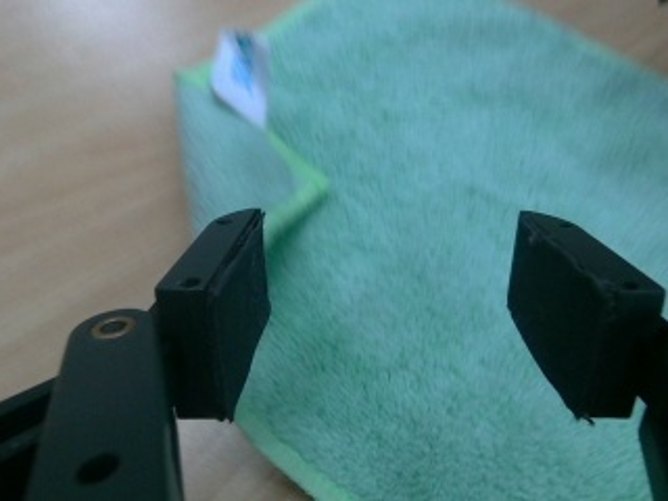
Q1. The label at (243, 72) vs the spot at pixel (301, 295): is the first one farther from the camera?
A1. Yes

Q2. The spot at pixel (378, 46) vs the cloth at (420, 157): is the first one farther from the camera?
A2. Yes

Q3. The spot at pixel (489, 468) vs the spot at pixel (646, 124): is the first one farther from the camera?
A3. No

Q4. The spot at pixel (585, 253) vs the spot at pixel (401, 199): is the first one farther from the camera?
A4. No

Q5. From the spot at pixel (489, 468), how far is the label at (243, 72) in millimeters? No need to be exact.
A5. approx 174mm

